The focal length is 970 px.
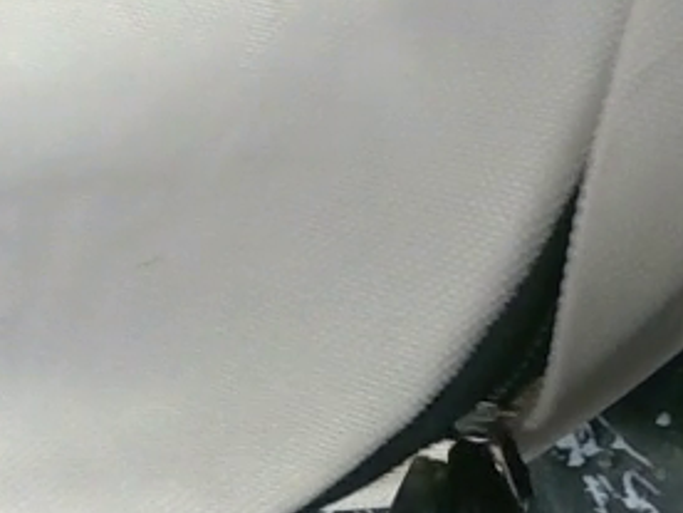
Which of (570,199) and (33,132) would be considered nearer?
(570,199)

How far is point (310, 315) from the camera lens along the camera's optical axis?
121mm

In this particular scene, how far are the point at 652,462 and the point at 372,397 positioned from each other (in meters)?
0.06

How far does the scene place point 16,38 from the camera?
0.16 meters

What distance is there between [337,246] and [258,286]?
0.044 ft

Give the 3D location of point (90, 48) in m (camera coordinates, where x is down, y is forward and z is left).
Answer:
(-0.031, 0.154, 0.037)

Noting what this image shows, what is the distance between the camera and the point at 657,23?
9.5cm

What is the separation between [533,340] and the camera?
110 mm

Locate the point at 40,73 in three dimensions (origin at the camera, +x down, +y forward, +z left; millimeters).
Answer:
(-28, 161, 46)

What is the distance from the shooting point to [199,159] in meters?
0.14

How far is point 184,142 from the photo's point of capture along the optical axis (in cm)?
14.3

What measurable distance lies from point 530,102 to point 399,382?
3.5 cm

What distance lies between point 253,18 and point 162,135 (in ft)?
0.07

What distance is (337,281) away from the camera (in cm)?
12.0

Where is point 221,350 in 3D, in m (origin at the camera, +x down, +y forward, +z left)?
(0.012, 0.129, 0.015)

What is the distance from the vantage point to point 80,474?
13.9 cm

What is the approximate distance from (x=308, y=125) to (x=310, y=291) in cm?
2.2

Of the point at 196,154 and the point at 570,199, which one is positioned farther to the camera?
the point at 196,154

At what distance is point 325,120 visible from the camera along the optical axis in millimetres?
126

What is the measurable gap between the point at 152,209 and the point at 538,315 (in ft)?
0.20
